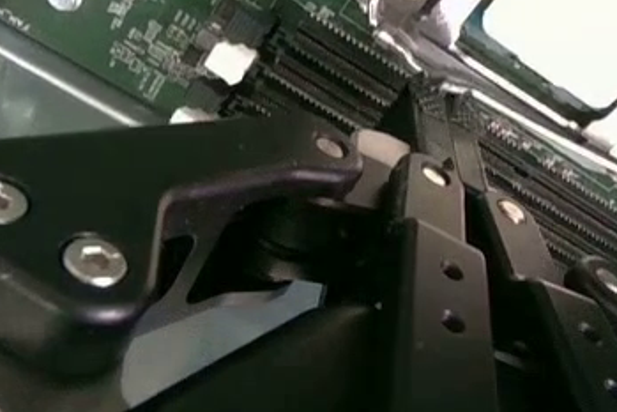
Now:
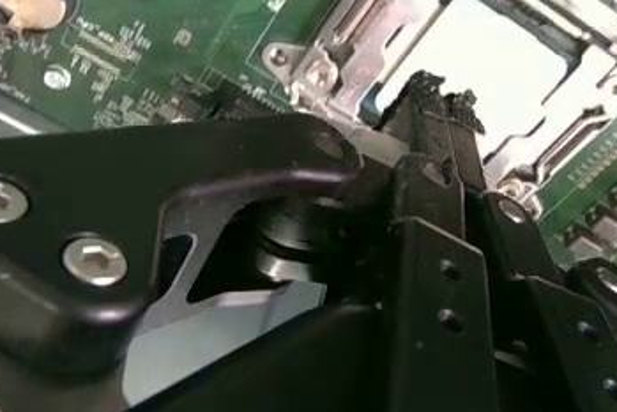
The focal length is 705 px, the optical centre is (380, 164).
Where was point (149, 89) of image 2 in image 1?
[182, 11]
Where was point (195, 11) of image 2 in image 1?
out of view
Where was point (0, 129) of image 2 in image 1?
out of view
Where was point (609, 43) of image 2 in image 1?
out of view
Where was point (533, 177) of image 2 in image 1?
out of view
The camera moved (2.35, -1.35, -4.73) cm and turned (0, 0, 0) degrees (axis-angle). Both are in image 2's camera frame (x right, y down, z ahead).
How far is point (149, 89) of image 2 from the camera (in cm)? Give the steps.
In image 1: (182, 11)
Lens distortion: small
Without the rotation = (182, 11) rotated by (0, 0, 0) degrees = (182, 11)
Parallax in y = 11 - 89 = -78 px
Pixels from centre = 11 - 164 = -153 px
Depth = (focal length * move down - pixels from centre * move ahead) / parallax = (705 * (-1.35) - (-153) * (-4.73)) / (-78) = (-951.75 - 723.69) / (-78) = -1675.44 / (-78) = 21.5 cm
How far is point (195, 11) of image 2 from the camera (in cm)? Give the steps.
In image 1: out of view, so can't triangulate
Estimated depth ~ 19.7 cm
